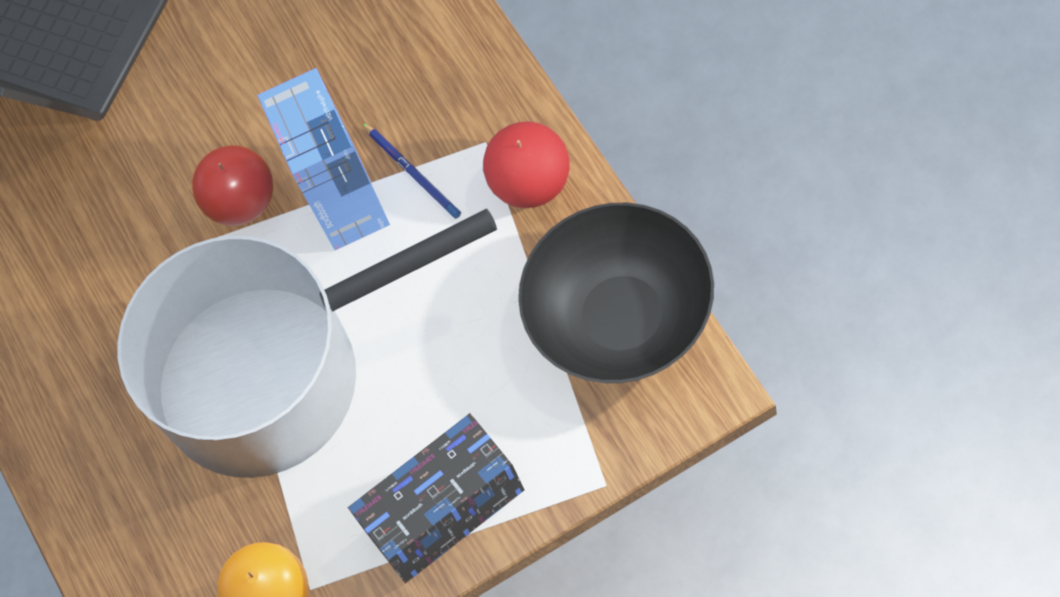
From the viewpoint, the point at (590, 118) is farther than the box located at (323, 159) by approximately 1.08 meters.
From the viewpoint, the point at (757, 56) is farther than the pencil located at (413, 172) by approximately 0.92 meters.
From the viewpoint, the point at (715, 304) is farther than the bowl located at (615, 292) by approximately 0.86 meters.
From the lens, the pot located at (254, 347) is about 2.08 meters away.
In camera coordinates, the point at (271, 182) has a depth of 2.11 meters.
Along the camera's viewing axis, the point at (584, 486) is 1.98 meters out.
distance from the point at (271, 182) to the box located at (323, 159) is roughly 0.16 meters
